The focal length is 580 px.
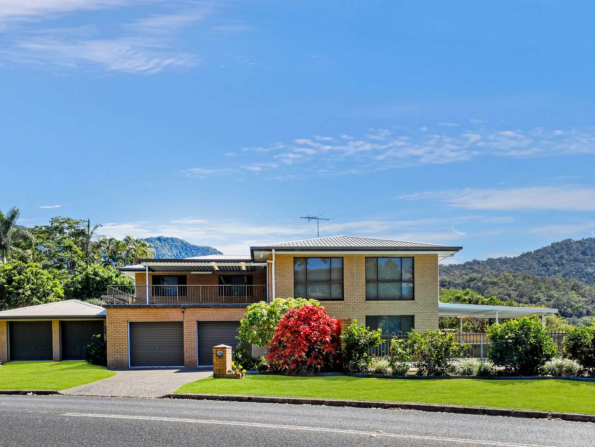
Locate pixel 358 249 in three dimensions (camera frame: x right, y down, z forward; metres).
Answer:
(2.77, 1.17, 26.29)

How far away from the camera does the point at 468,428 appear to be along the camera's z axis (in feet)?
41.1

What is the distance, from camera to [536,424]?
43.6ft

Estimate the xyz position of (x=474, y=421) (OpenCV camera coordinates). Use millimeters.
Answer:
(4112, 4594, 13404)

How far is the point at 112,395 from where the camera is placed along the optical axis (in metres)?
18.2

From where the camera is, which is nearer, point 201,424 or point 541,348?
point 201,424

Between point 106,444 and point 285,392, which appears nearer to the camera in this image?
point 106,444

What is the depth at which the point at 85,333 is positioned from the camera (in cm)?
3246

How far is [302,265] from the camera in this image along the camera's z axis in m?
27.1

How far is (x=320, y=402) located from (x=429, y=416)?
317 cm

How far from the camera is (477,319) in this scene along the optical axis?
4605cm

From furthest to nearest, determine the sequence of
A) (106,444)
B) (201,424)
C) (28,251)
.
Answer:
1. (28,251)
2. (201,424)
3. (106,444)

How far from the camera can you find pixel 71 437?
37.2ft

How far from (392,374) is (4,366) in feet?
66.3

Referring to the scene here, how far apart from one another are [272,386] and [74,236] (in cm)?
6089

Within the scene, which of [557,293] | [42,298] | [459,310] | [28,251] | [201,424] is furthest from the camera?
[557,293]

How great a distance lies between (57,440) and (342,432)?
5612 mm

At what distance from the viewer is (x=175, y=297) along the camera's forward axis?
31554mm

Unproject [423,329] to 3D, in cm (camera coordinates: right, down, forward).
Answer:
(590, 496, 2707)

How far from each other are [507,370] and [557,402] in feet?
15.0

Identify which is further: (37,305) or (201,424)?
(37,305)

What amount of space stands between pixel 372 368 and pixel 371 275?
7.11 m

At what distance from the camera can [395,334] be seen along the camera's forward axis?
2667 cm
